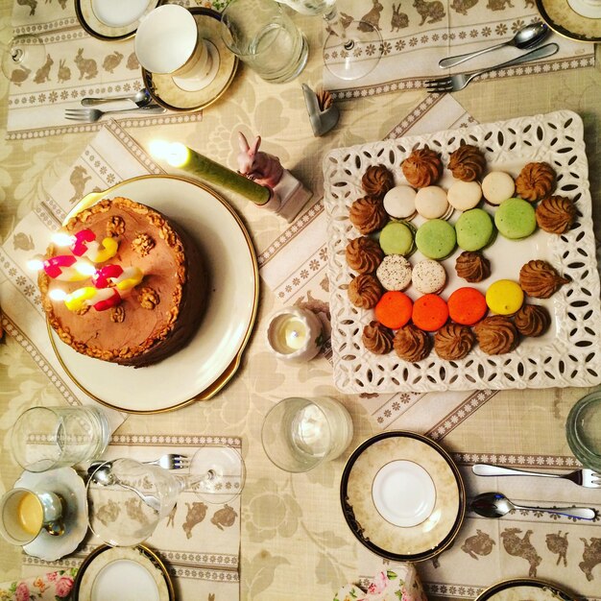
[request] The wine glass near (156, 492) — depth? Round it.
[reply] 1.04 m
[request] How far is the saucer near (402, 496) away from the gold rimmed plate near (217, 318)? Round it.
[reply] 0.32 m
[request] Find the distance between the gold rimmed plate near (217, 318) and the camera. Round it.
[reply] 1.09 m
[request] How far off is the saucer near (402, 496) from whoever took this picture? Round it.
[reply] 1.01 m
